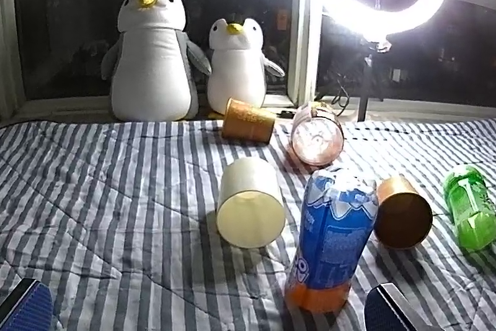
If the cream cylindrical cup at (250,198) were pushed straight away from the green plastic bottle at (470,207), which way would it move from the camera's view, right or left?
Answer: left
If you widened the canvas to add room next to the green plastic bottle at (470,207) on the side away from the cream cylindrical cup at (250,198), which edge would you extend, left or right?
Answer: right
